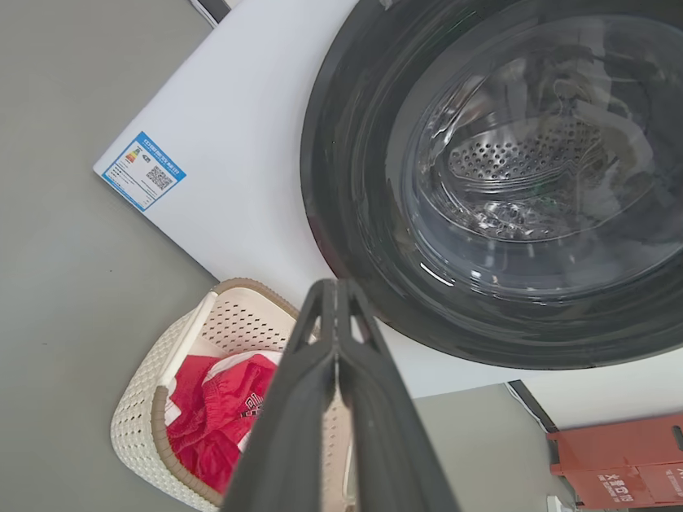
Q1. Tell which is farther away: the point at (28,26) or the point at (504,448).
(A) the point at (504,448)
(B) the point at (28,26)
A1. (A) the point at (504,448)

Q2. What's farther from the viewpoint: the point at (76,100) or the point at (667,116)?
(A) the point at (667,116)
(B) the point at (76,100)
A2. (B) the point at (76,100)

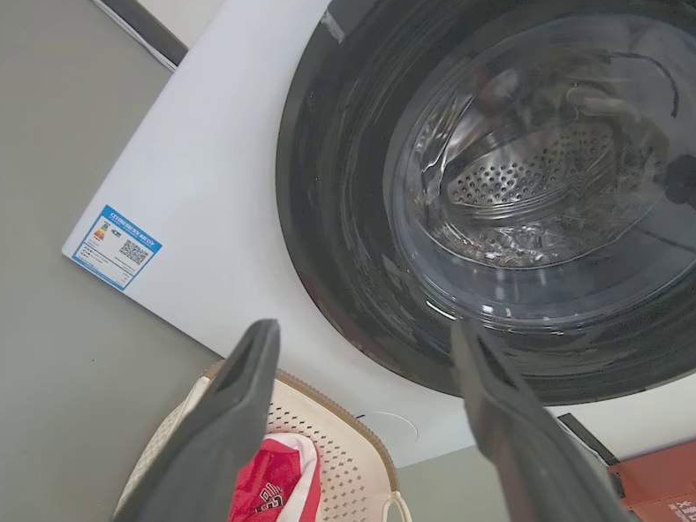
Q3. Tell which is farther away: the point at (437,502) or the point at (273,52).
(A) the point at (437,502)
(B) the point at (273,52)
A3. (A) the point at (437,502)

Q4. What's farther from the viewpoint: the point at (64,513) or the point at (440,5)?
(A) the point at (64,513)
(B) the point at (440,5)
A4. (A) the point at (64,513)

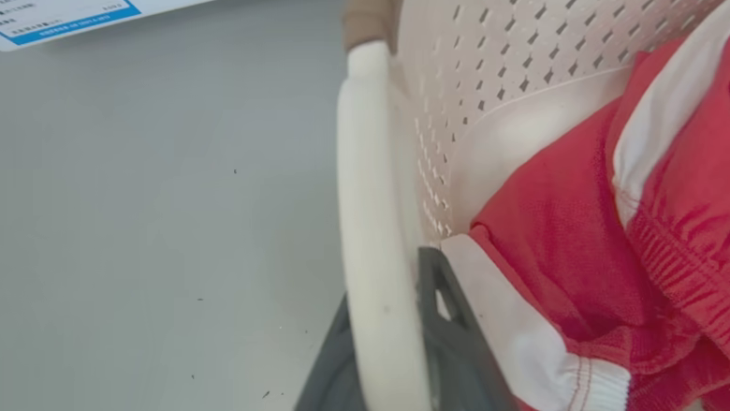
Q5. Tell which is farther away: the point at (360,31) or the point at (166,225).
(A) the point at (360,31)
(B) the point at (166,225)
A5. (B) the point at (166,225)

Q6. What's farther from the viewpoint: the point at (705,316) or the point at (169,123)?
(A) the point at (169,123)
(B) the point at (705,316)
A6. (A) the point at (169,123)

